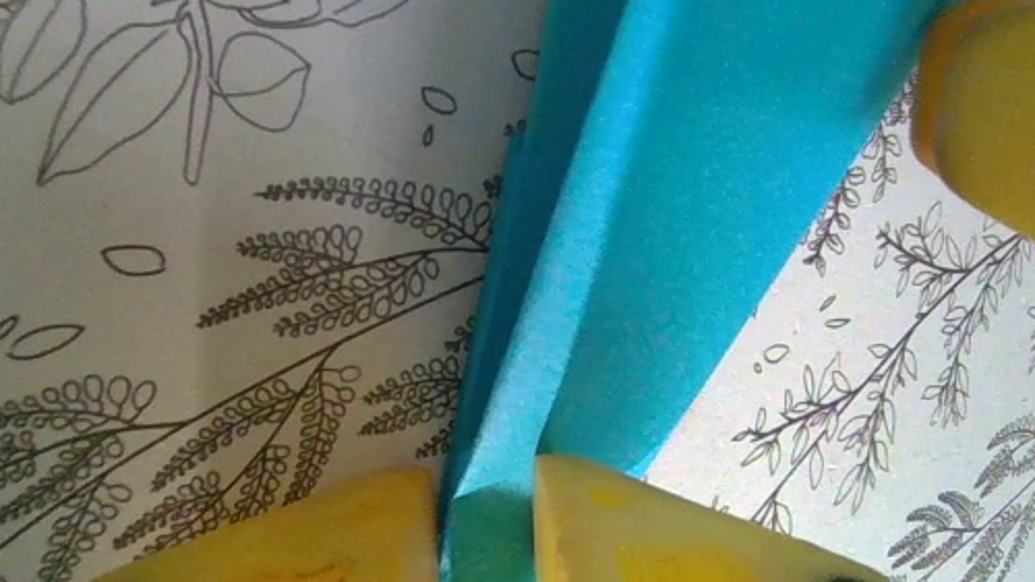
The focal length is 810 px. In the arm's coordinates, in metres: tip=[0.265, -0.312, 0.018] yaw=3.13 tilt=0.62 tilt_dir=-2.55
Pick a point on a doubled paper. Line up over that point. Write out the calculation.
Doubled paper: at (748, 15)
Going straight down, the gripper lands at: (480, 497)
Offset right in the picture ≈ 0.029 m
Offset up in the picture ≈ 0.054 m
Picture right, in the arm's axes = (cos(yaw), sin(yaw)) = (cos(3.13), sin(3.13)) = (-1.000, 0.012)
Picture up, in the arm's axes = (-sin(yaw), cos(yaw)) = (-0.012, -1.000)
Move = offset right * picture right + offset up * picture up = 0.029 * (-1.000, 0.012) + 0.054 * (-0.012, -1.000) = (-0.030, -0.054) m
Goal = tip + move = (0.265, -0.312) + (-0.030, -0.054) = (0.235, -0.366) m
Length of the move = sqrt((-0.030)^2 + (-0.054)^2) = 0.062 m
Lined up before moving (within 0.02 m)? 0.062 >= 0.02, so no
